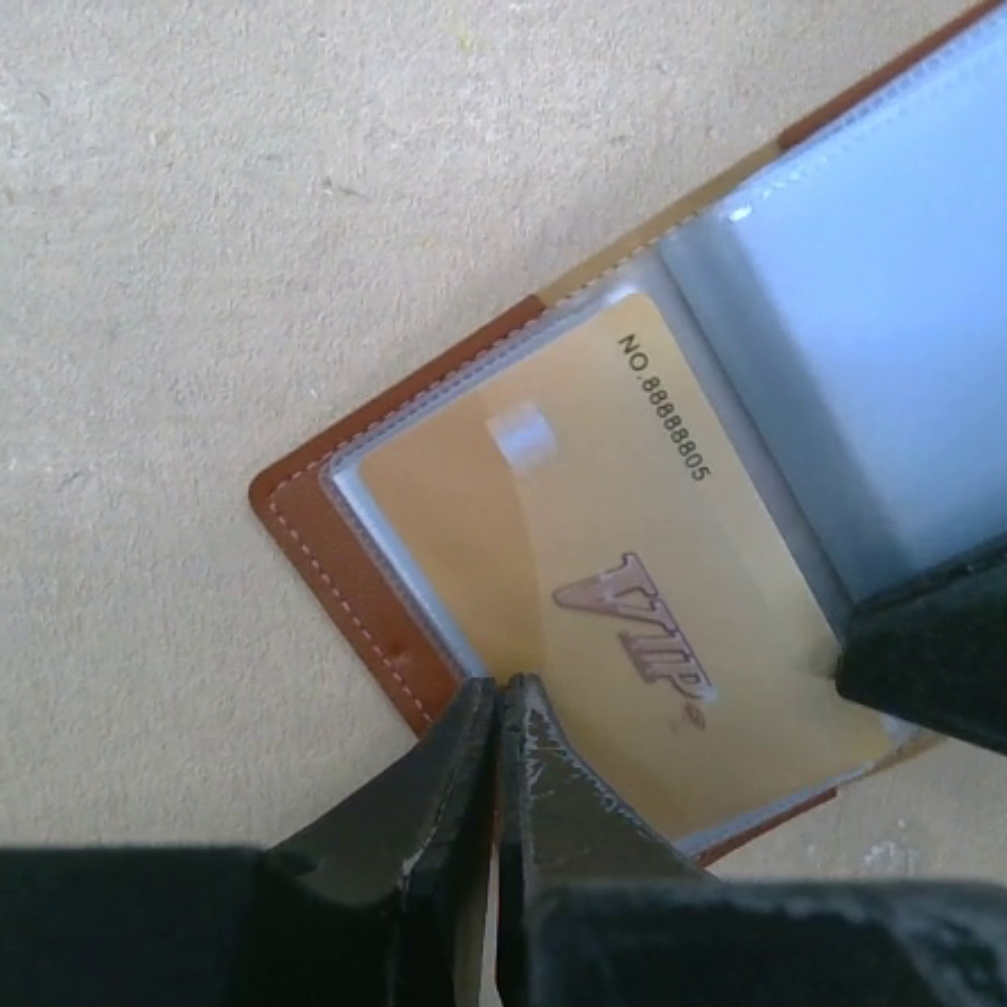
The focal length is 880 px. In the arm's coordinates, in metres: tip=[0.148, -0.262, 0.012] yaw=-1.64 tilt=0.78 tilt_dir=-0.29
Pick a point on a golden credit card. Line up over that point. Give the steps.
Golden credit card: pixel (583, 543)
Spot straight below the gripper: (491, 686)
Error right in the picture ≈ 0.013 m
Error up in the picture ≈ 0.026 m
Picture right, in the arm's axes = (cos(yaw), sin(yaw)) = (cos(-1.64), sin(-1.64)) = (-0.069, -0.998)
Picture up, in the arm's axes = (-sin(yaw), cos(yaw)) = (0.998, -0.069)
Move = error right · picture right + error up · picture up = 0.013 · (-0.069, -0.998) + 0.026 · (0.998, -0.069) = (0.025, -0.015) m
Target = tip + move = (0.148, -0.262) + (0.025, -0.015) = (0.173, -0.277) m
Distance to move = √(0.025² + (-0.015)²) = 0.029 m
Lined up already (within 0.02 m)? 0.029 ≥ 0.02, so no
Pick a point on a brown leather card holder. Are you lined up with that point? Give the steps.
Brown leather card holder: pixel (339, 570)
Spot straight below the gripper: (491, 686)
Error right in the picture ≈ -0.026 m
Error up in the picture ≈ 0.021 m
Picture right, in the arm's axes = (cos(yaw), sin(yaw)) = (cos(-1.64), sin(-1.64)) = (-0.069, -0.998)
Picture up, in the arm's axes = (-sin(yaw), cos(yaw)) = (0.998, -0.069)
Move = error right · picture right + error up · picture up = -0.026 · (-0.069, -0.998) + 0.021 · (0.998, -0.069) = (0.023, 0.024) m
Target = tip + move = (0.148, -0.262) + (0.023, 0.024) = (0.171, -0.238) m
Distance to move = √(0.023² + 0.024²) = 0.033 m
Lined up (within 0.02 m)? 0.033 ≥ 0.02, so no
